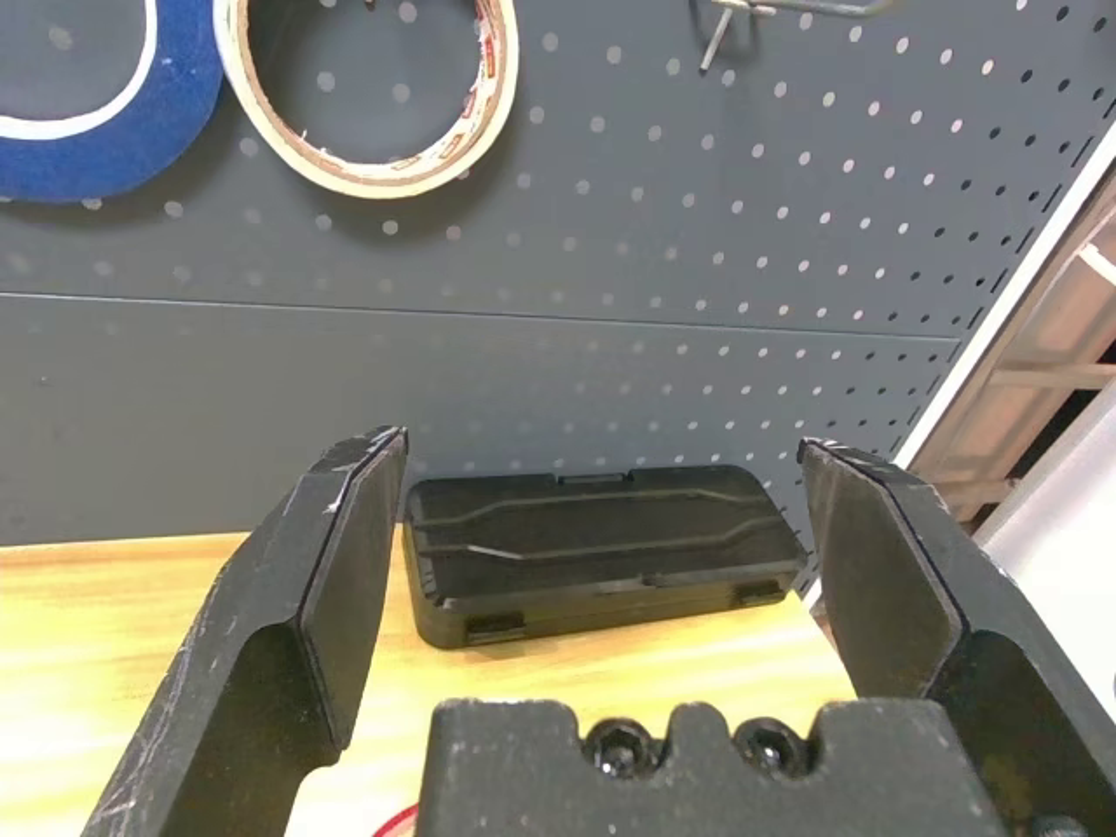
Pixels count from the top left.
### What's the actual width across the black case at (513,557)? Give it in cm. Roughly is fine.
~8 centimetres

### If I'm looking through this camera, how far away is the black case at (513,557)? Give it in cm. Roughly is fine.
~33 centimetres

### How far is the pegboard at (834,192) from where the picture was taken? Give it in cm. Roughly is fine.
~32 centimetres

